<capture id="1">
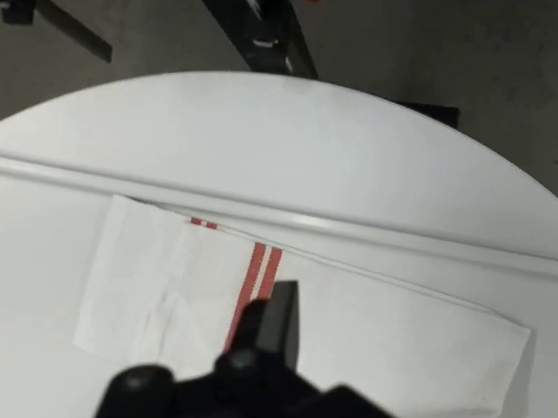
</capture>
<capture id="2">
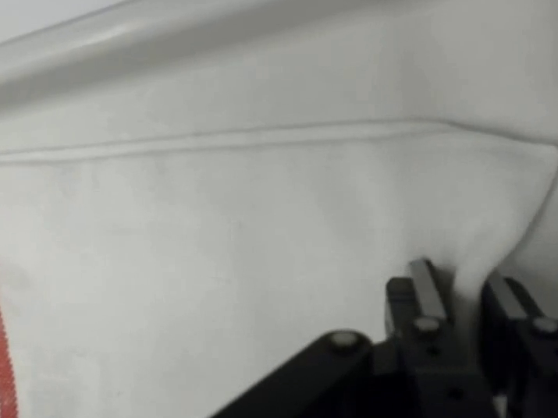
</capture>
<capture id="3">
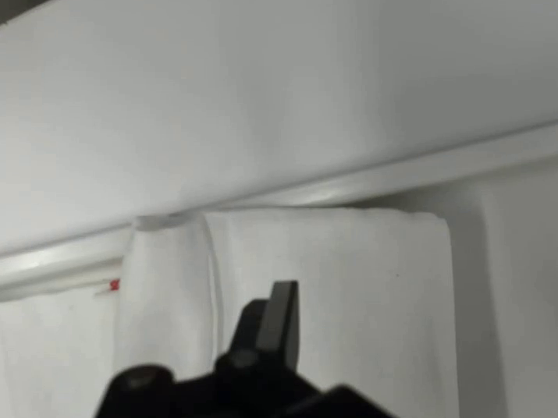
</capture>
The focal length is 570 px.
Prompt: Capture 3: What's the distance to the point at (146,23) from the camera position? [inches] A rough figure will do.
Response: 11

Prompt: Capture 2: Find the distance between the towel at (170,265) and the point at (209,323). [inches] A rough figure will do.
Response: 1

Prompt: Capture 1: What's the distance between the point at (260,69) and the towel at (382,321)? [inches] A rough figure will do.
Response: 10

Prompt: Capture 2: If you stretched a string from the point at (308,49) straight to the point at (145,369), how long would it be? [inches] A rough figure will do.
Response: 5

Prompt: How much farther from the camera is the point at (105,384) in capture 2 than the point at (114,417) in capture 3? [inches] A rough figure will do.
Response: 5

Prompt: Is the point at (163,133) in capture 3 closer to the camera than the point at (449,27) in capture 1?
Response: yes

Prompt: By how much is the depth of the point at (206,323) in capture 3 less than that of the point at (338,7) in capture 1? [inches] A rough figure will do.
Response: 40

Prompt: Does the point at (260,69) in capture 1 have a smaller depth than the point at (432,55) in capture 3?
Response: no

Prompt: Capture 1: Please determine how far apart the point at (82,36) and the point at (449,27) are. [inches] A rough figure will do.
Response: 35

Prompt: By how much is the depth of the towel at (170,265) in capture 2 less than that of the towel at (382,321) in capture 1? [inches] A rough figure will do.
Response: 10

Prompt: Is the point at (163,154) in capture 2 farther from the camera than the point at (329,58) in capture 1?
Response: no

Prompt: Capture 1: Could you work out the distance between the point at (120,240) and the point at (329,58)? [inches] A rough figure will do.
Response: 34

